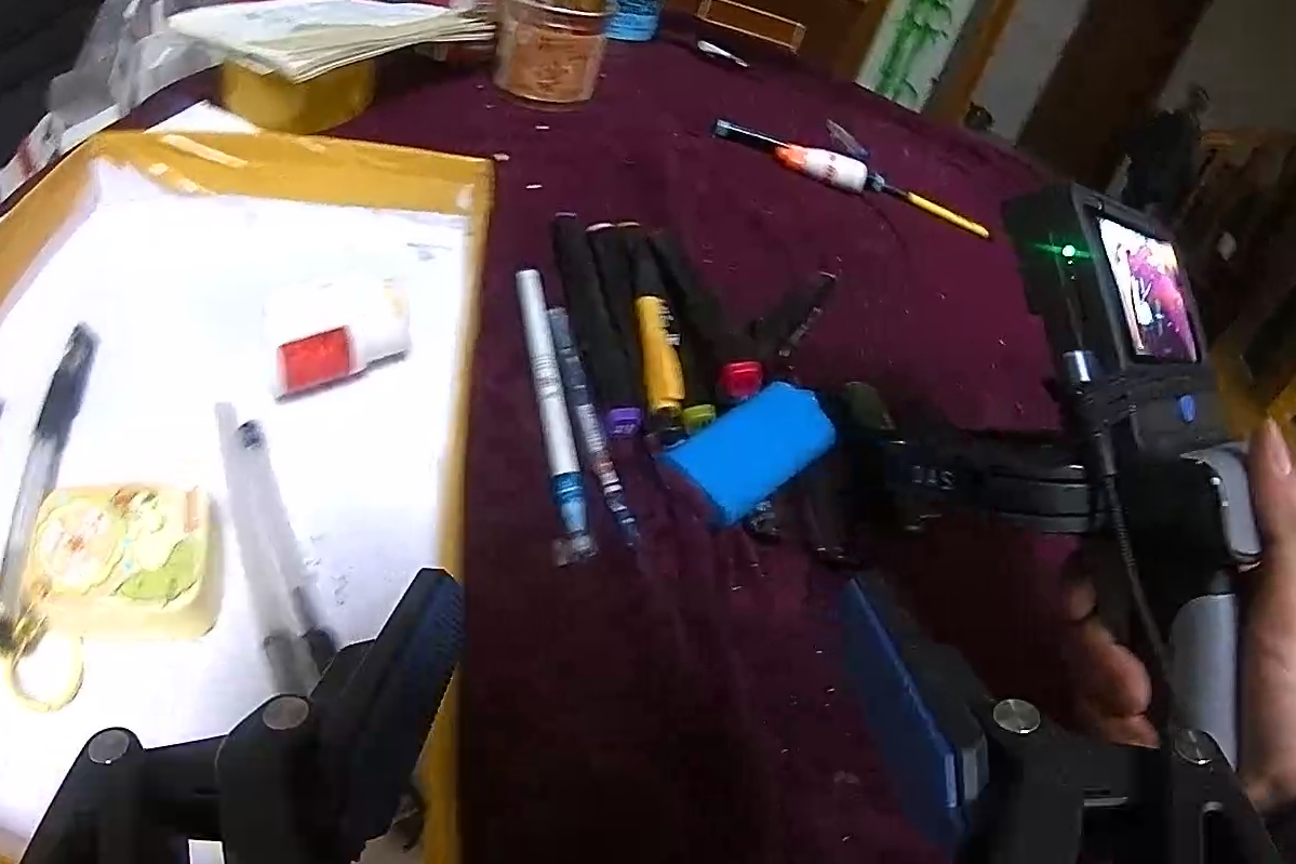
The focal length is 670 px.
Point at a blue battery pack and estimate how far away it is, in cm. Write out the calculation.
Location: (765, 441)
Edges: (725, 413), (782, 486)
Size in the image = sqrt((782 - 725)^2 + (486 - 413)^2) = 93 px
Physical size ≈ 3.4 cm
Depth = focal length * physical size / size in the image = 670 * 3.4 / 93 = 24.5 cm
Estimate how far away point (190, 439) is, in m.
0.189
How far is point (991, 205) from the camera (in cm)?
62.1
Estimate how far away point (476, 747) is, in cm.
16.1
